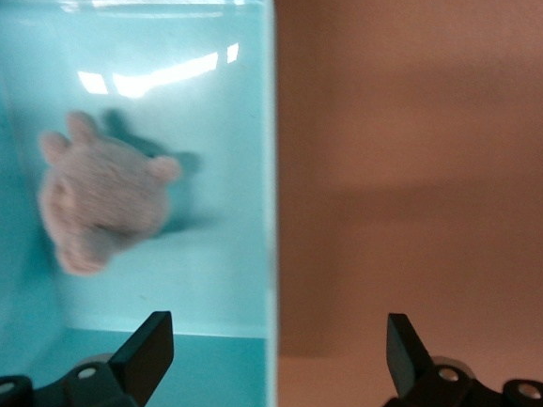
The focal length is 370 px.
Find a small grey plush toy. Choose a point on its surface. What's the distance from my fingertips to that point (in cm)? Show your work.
Where the fingertips would meet: at (279, 333), depth ≈ 16.4 cm
Small grey plush toy: at (98, 202), depth ≈ 25.4 cm
Forward = object depth - fingertip depth = 25.4 - 16.4 = 9.0 cm
Right of the fingertips ≈ -13.3 cm
Down from the fingertips ≈ -5.7 cm
Total distance = √(forward² + right² + down²) = √(9.0² + (-13.3)² + (-5.7)²) = 17.0 cm
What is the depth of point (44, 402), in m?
0.102
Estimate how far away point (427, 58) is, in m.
0.272
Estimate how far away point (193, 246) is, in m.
0.331
